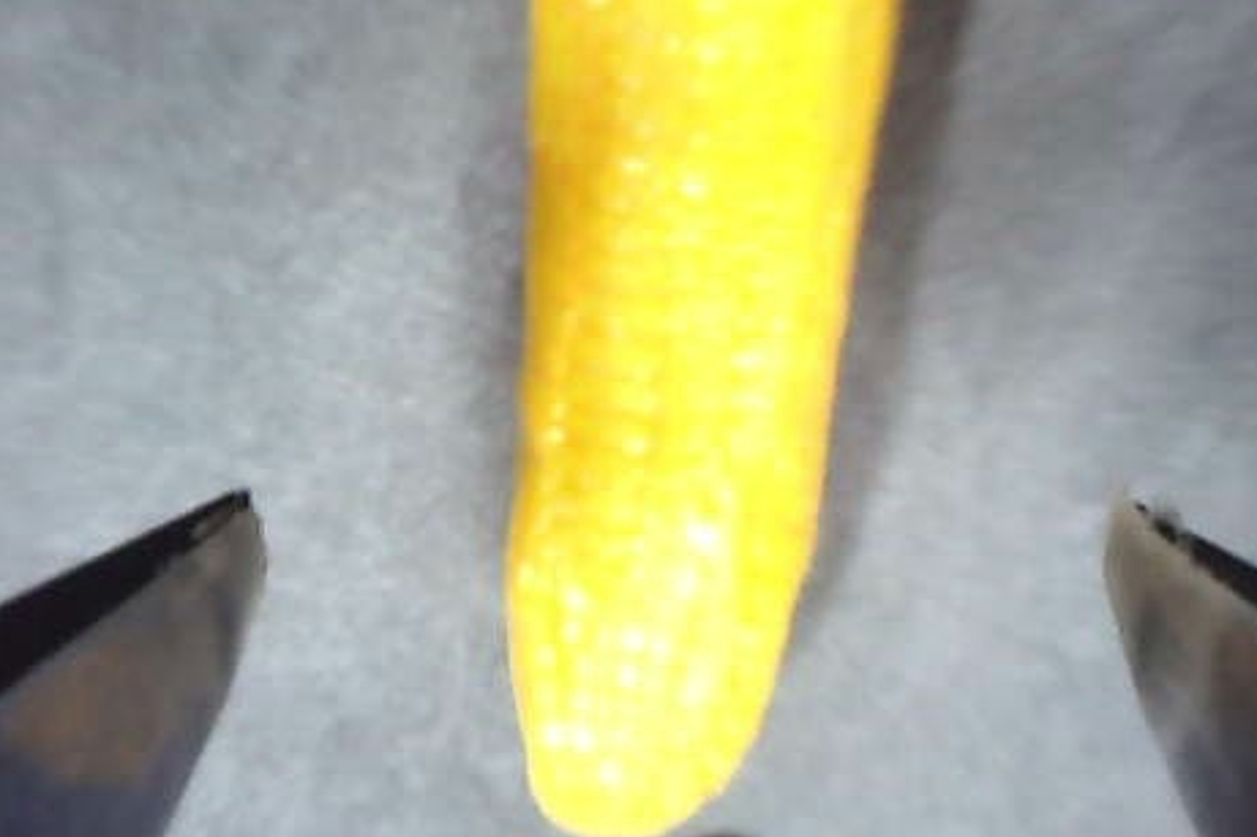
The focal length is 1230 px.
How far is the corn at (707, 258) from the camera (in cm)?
14.8
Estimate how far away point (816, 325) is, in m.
0.144
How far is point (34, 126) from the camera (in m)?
0.177
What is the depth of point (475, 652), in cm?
18.1
